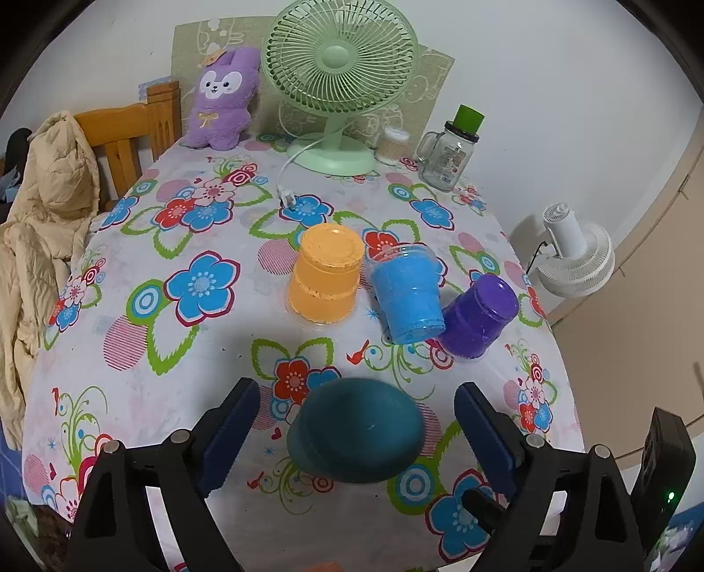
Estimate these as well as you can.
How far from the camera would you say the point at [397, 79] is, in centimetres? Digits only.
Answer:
27.9
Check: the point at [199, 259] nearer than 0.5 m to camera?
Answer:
yep
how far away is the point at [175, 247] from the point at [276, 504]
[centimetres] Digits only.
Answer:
29.5
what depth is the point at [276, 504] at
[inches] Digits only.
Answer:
6.4
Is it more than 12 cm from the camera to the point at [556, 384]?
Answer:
yep
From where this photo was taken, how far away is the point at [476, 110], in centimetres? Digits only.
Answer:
46.7
